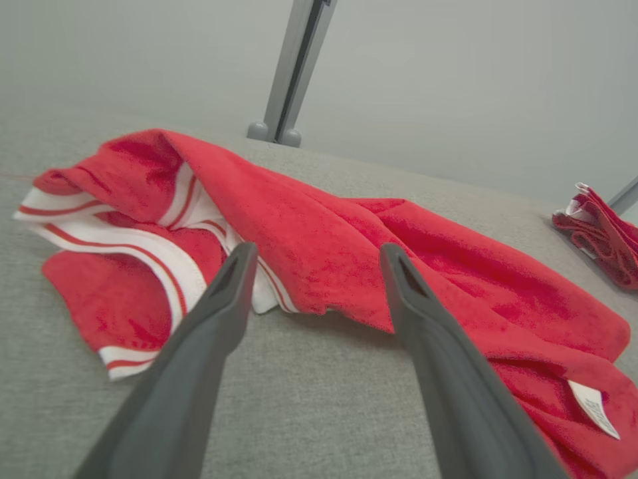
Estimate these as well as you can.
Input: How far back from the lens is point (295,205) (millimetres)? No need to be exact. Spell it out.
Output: one hundred eighty-nine millimetres
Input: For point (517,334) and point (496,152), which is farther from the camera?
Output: point (496,152)
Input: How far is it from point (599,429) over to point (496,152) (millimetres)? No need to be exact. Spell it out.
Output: seven hundred thirty-nine millimetres
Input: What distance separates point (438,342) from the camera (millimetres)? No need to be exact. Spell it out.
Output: sixty-eight millimetres
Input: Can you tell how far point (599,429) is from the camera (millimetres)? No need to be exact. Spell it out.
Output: one hundred ninety-one millimetres
